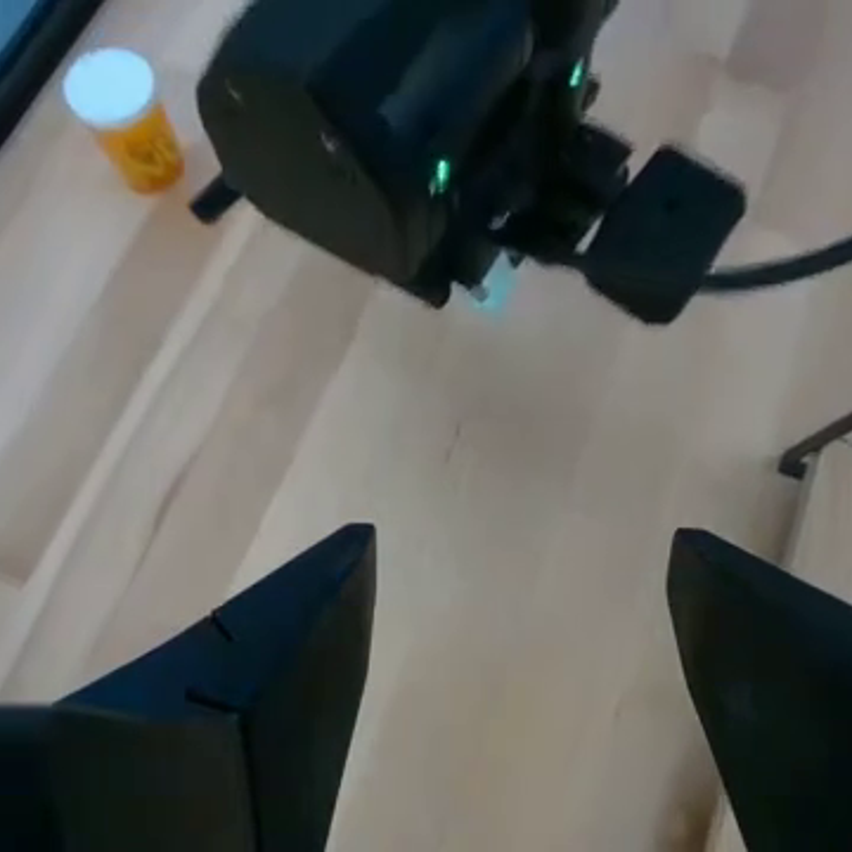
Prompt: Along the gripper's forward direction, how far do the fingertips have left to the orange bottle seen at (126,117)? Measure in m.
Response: 0.324 m

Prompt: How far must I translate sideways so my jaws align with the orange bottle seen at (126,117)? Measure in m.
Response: left by 0.180 m

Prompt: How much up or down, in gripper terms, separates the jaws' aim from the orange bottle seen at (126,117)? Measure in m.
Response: up by 0.074 m

